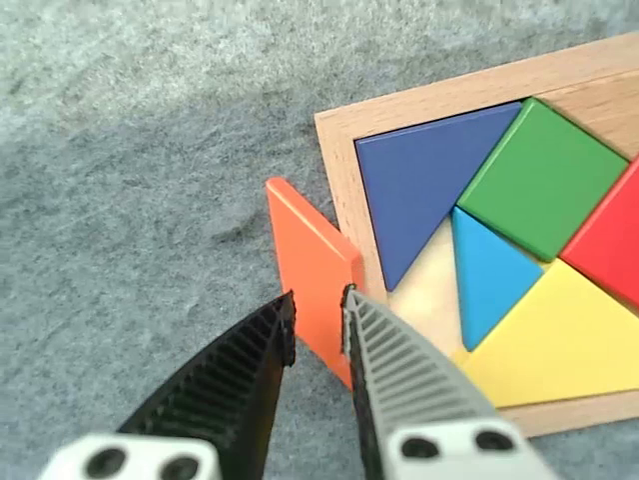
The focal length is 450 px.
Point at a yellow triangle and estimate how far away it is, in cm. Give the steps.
Pixel: (566, 344)
Edge pixels: (525, 403), (616, 302)
Span in the image = √((616 - 525)² + (403 - 302)²) = 136 px
Real span ≈ 4.2 cm
Distance = focal length · real span / span in the image = 450 · 4.2 / 136 = 13.9 cm
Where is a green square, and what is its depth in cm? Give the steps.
Pixel: (546, 174)
Edge pixels: (506, 236), (579, 128)
Span in the image = √((579 - 506)² + (236 - 128)²) = 130 px
Real span ≈ 3.5 cm
Distance = focal length · real span / span in the image = 450 · 3.5 / 130 = 12.1 cm
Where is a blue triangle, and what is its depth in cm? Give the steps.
Pixel: (417, 167)
Edge pixels: (368, 137), (457, 198)
Span in the image = √((457 - 368)² + (198 - 137)²) = 108 px
Real span ≈ 3.1 cm
Distance = focal length · real span / span in the image = 450 · 3.1 / 108 = 12.9 cm
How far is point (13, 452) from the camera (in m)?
0.165
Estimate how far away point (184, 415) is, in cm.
8.5
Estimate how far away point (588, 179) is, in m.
0.126
